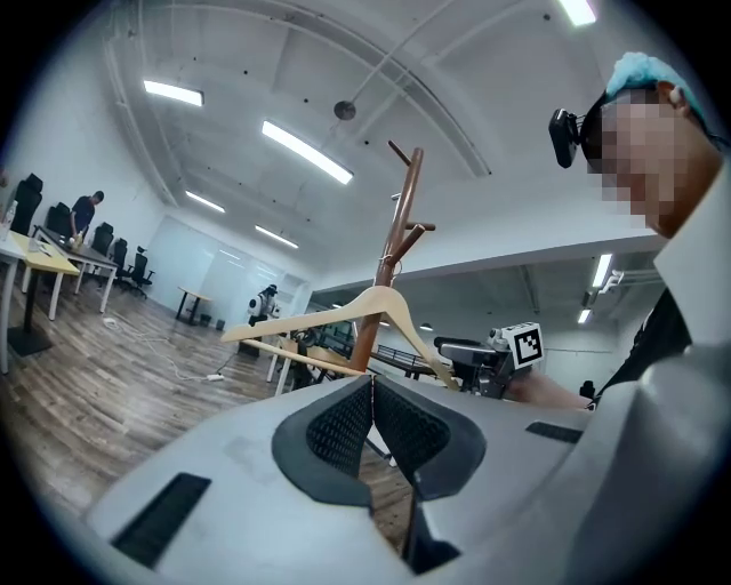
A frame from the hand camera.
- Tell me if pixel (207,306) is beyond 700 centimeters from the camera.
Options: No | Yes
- No
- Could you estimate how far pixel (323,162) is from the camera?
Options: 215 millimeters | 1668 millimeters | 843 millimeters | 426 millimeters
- 1668 millimeters
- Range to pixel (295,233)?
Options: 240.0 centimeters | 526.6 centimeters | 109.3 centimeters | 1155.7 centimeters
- 526.6 centimeters
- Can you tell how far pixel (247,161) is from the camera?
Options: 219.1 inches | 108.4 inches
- 108.4 inches
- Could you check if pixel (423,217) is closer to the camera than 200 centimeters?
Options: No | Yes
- No
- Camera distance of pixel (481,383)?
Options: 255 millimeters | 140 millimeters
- 255 millimeters
